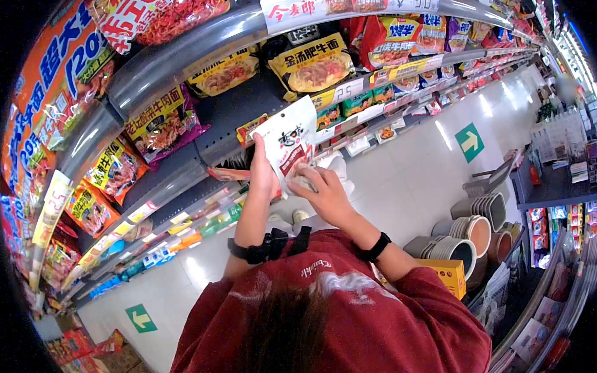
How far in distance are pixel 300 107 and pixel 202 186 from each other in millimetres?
445

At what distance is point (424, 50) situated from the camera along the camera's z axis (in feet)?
1.246

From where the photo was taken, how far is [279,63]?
0.315 metres

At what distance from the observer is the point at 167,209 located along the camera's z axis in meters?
0.588

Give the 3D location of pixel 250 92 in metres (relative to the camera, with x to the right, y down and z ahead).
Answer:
(-0.102, -0.195, 0.379)

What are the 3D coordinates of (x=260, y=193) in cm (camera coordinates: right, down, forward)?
(-5.9, 1.0, 30.9)

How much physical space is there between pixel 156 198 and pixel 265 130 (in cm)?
29.0

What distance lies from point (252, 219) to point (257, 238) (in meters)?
0.037

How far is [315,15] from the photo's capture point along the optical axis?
6.22 inches

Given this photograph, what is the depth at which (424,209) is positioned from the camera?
4.383 feet

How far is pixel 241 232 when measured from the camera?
1.043 feet

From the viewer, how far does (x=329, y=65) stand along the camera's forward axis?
0.335 metres

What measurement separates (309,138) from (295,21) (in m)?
0.243

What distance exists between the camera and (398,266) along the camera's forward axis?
1.068 ft

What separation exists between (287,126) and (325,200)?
14.7 cm

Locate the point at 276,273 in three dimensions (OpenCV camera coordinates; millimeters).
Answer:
(-36, 140, 301)

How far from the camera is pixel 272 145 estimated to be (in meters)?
0.321
